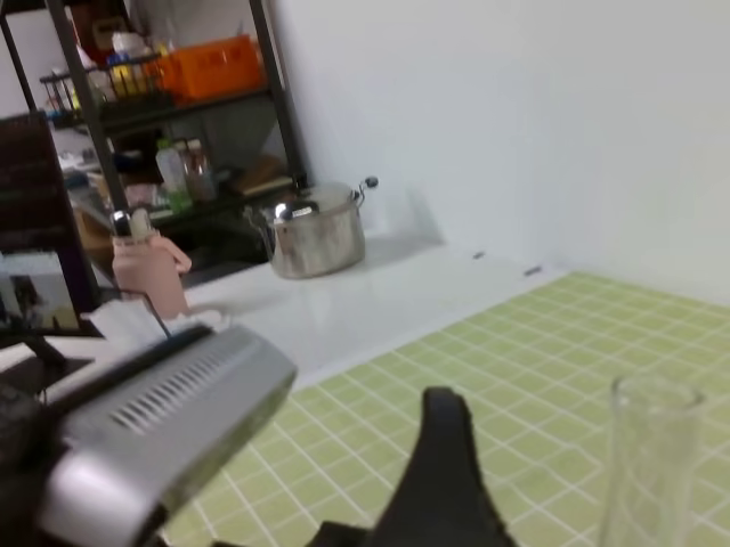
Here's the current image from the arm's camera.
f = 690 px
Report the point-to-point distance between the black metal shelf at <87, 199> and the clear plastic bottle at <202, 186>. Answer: About 71.5 cm
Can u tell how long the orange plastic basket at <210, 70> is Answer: About 26.2 cm
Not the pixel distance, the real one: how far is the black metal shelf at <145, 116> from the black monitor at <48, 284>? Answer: About 86.0 cm
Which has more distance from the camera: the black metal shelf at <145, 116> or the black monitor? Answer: The black metal shelf
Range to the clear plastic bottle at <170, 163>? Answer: About 183.4 cm
